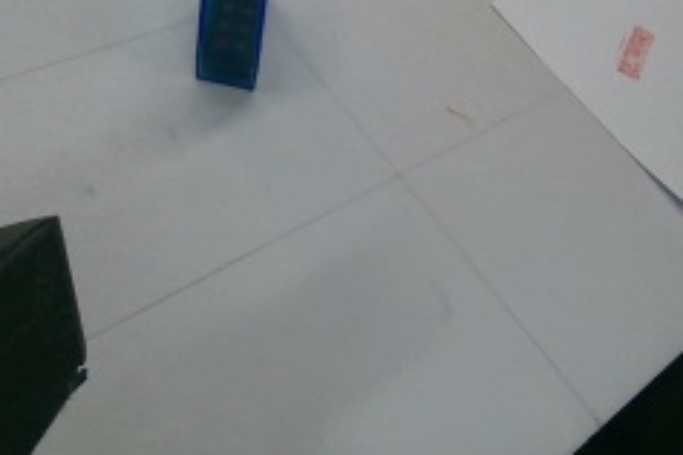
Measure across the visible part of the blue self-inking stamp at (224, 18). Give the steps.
True size ≈ 2.0 cm
Endpoints: (199, 16), (262, 22)
Apparent size = √((262 − 199)² + (22 − 16)²) = 63 px
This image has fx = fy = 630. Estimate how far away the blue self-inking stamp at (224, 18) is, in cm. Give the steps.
Distance = focal length × true size ÷ apparent size = 630 × 2.0 ÷ 63 = 20.0 cm
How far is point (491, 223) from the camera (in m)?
0.218
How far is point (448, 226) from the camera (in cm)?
21.3
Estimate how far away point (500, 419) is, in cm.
18.6
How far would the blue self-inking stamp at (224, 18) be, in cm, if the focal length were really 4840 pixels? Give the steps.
Distance = focal length × true size ÷ apparent size = 4840 × 2.0 ÷ 63 = 153.7 cm
